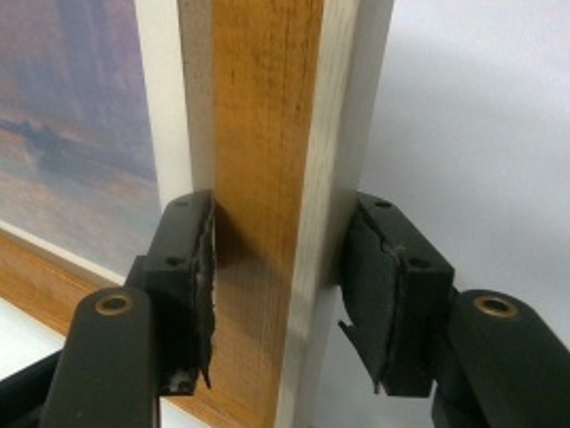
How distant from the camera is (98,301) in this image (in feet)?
0.21

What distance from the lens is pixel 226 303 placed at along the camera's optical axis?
10.0cm

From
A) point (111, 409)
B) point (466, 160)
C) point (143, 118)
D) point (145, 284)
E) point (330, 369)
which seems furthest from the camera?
point (466, 160)

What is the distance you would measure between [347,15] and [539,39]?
19.3cm

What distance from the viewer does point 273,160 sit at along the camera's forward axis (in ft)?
0.26

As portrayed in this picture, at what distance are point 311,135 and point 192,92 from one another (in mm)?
24

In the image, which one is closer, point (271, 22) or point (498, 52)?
point (271, 22)

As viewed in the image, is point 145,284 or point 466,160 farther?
point 466,160

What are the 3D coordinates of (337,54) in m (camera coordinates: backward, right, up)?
(-0.067, 0.007, 0.023)

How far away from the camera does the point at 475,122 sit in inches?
7.89

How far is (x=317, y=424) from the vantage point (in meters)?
0.15

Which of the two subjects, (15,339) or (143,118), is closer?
(143,118)

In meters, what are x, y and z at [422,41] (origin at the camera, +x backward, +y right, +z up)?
(-0.228, 0.065, 0.082)

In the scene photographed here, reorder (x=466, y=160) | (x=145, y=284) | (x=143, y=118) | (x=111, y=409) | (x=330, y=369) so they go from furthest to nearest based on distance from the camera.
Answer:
(x=466, y=160)
(x=330, y=369)
(x=143, y=118)
(x=145, y=284)
(x=111, y=409)

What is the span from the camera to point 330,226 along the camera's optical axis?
3.35 inches

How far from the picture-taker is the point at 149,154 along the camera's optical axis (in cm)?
9.7

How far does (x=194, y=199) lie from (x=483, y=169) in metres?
0.14

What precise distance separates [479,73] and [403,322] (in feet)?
0.56

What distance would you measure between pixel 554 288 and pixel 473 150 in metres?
0.06

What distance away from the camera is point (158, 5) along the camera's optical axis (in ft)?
0.25

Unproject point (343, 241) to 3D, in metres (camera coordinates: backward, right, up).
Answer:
(-0.095, 0.011, -0.006)

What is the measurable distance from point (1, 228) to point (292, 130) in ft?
0.48

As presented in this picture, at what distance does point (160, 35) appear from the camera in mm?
80
